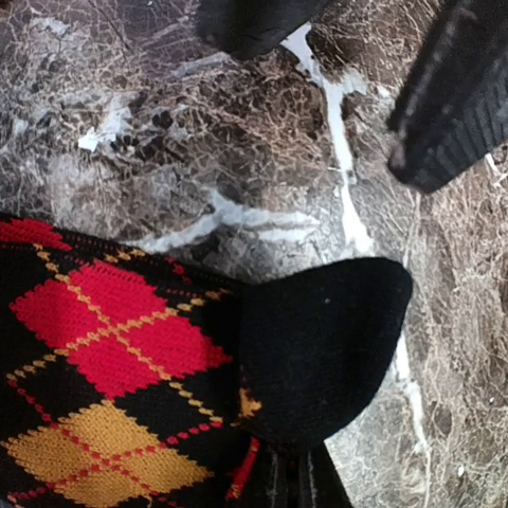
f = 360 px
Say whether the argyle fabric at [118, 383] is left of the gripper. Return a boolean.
true
